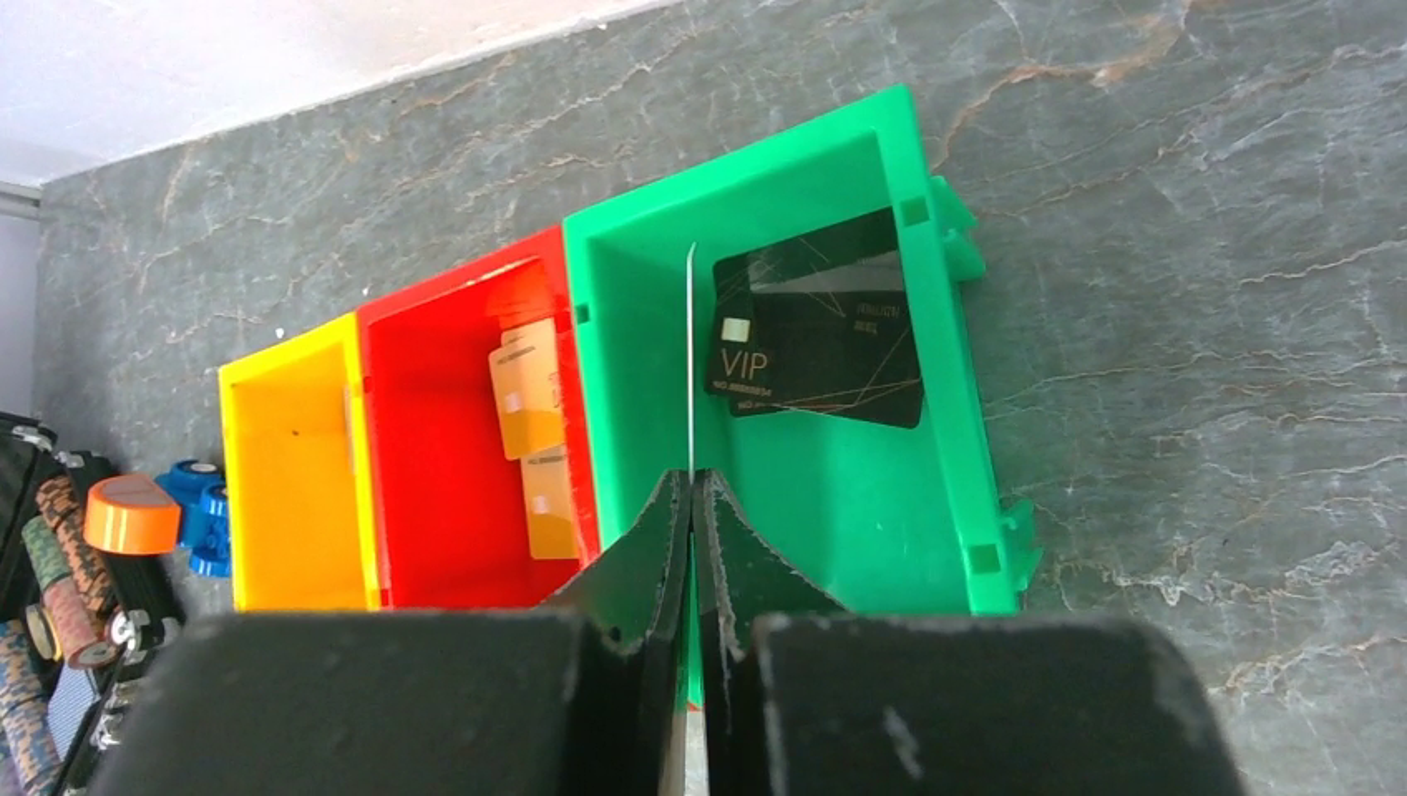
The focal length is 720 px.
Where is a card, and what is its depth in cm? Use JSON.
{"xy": [545, 465], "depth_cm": 34.6}
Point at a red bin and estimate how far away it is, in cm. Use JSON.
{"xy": [457, 563], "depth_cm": 32.0}
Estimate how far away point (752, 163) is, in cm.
21.3
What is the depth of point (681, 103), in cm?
31.8
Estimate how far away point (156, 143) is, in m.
0.575
